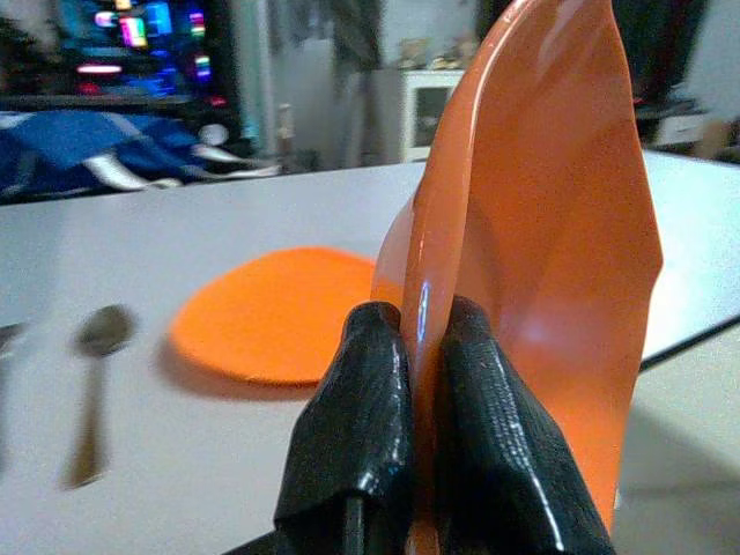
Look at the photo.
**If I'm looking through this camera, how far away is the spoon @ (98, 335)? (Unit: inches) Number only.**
14.6

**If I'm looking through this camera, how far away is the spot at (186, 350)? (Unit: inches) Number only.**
13.2

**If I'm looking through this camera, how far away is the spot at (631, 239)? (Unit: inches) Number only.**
7.6

